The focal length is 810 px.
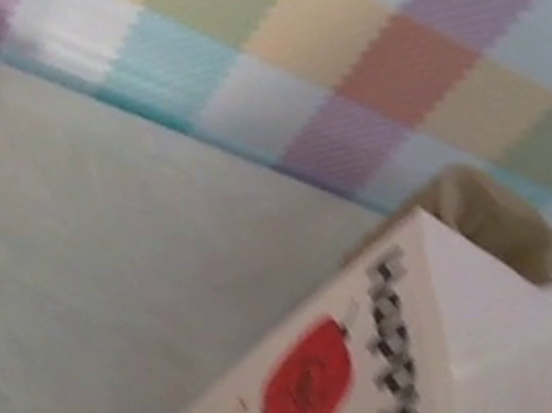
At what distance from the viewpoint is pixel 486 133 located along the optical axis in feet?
2.44

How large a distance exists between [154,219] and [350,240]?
19.5 centimetres

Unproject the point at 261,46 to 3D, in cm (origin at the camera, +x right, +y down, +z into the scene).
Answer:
(-1.3, -12.7, 66.0)

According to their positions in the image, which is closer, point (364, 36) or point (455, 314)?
point (455, 314)

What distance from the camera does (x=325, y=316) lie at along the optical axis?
0.31 m

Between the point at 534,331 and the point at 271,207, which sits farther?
the point at 271,207

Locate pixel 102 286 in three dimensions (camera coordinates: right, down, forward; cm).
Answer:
(-11.7, 5.3, 53.5)

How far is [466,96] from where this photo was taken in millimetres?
713

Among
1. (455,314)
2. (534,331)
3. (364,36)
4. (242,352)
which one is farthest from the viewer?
(364,36)

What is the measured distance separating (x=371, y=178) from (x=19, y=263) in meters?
0.37

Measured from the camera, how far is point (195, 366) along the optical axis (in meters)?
0.54

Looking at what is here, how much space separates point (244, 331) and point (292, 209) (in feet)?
0.51

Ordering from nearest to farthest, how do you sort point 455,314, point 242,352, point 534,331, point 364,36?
point 455,314 < point 534,331 < point 242,352 < point 364,36

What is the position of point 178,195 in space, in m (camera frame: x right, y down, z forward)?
(-0.077, -0.009, 0.634)

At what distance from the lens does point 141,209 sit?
23.67 inches

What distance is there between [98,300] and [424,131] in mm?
348

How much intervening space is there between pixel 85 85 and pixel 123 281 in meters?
0.20

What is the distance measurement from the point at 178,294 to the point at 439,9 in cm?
29.8

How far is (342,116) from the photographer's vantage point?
71.8cm

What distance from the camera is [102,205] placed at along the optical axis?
1.910 ft

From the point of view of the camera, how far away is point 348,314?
0.29m

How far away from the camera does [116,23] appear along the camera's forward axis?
63.2 cm
